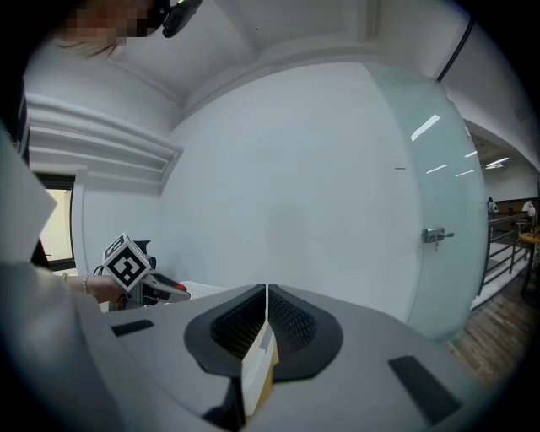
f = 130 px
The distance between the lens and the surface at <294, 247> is 30.9 inches.
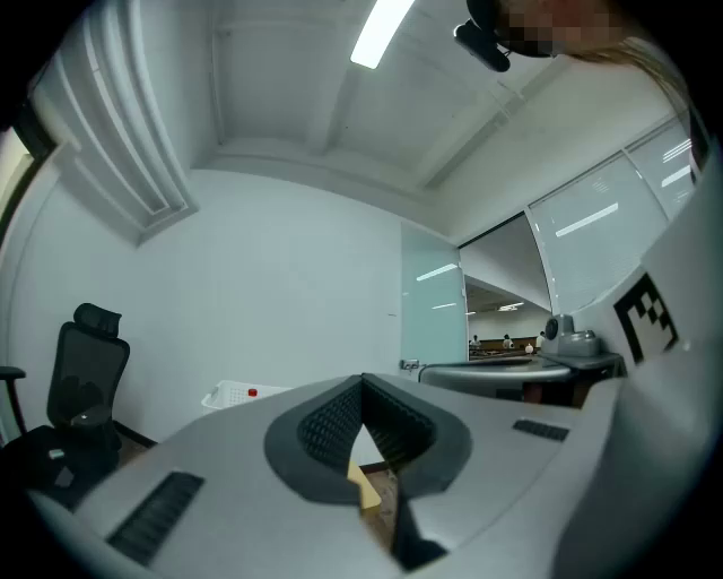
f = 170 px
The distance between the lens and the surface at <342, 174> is 75.0 inches.
